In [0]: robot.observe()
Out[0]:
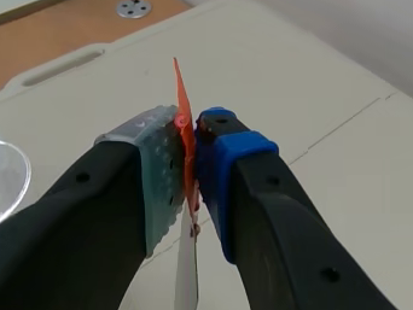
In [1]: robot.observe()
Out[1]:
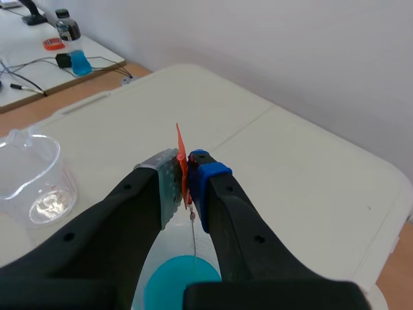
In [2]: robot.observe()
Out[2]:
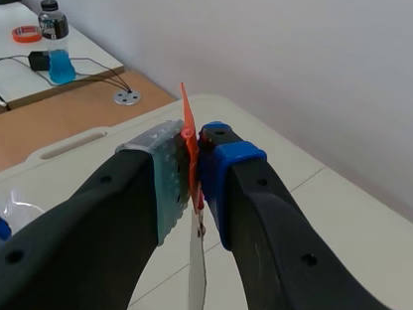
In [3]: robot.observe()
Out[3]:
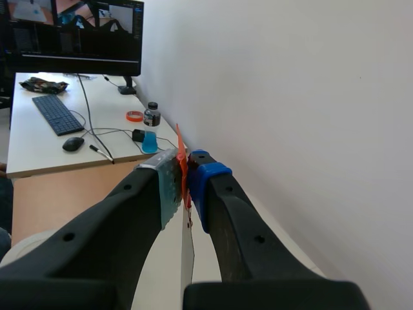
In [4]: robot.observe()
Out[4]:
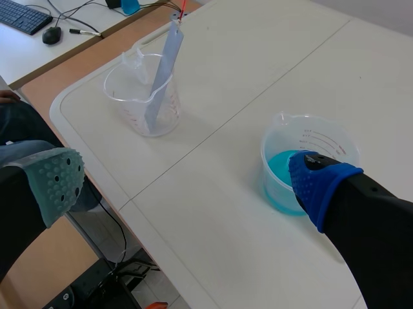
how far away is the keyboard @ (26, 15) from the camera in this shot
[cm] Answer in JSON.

{"estimate_cm": 99.9}

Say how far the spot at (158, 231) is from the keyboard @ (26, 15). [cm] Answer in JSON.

{"estimate_cm": 116.5}

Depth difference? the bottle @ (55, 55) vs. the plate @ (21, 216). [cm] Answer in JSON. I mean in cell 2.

{"estimate_cm": 66.5}

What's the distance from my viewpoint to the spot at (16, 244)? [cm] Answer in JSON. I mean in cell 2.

{"estimate_cm": 7.0}

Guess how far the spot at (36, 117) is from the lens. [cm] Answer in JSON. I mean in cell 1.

{"estimate_cm": 79.8}

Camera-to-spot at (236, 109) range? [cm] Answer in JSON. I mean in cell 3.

{"estimate_cm": 89.2}

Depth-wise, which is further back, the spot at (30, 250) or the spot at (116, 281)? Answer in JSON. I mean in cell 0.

{"estimate": "spot at (116, 281)"}

